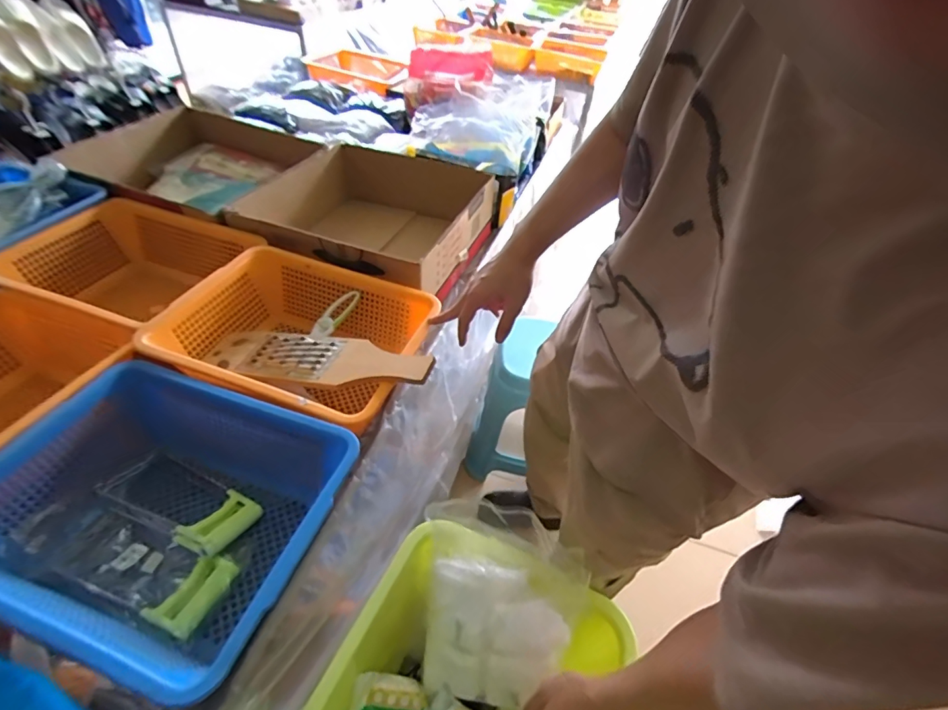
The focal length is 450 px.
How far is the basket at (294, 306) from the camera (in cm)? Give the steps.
Opposite edges: (148, 321), (384, 403)
True span: about 40.1 cm
Span in the image = sqrt((384 - 148)^2 + (403 - 321)^2) = 250 px
Distance = focal length * true span / span in the image = 450 * 40.1 / 250 = 72.2 cm
